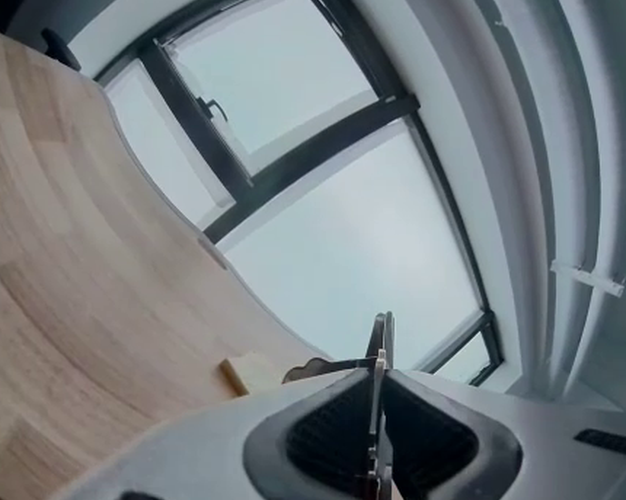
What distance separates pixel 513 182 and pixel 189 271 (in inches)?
54.05

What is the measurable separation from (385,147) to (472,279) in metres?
1.14

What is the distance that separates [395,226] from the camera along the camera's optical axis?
1135 mm

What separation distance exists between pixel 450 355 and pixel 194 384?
5.779 ft

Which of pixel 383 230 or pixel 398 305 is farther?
pixel 398 305

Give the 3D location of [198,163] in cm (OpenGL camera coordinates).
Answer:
(-49.7, 36.3, -91.0)

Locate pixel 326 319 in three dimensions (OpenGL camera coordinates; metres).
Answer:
(0.069, -0.392, -1.220)

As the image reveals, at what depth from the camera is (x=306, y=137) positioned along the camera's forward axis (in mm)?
962

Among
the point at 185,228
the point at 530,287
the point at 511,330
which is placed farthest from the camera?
the point at 511,330

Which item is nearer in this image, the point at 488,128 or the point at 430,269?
the point at 488,128

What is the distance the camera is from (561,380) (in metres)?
1.13

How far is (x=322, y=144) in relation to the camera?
2.935 feet

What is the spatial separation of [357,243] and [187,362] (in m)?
0.94

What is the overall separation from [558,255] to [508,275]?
0.32 meters

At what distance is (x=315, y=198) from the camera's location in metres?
1.04

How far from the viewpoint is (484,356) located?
1606 millimetres

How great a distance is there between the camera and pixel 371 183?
1.06 meters

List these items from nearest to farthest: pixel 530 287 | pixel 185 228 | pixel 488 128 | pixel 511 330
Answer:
pixel 185 228 → pixel 488 128 → pixel 530 287 → pixel 511 330

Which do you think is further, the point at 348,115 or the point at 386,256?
the point at 386,256

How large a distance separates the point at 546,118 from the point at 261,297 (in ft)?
4.99

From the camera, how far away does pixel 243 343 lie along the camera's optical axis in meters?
0.49

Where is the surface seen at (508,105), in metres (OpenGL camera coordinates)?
(0.819, 0.687, -0.631)

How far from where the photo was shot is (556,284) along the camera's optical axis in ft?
2.68
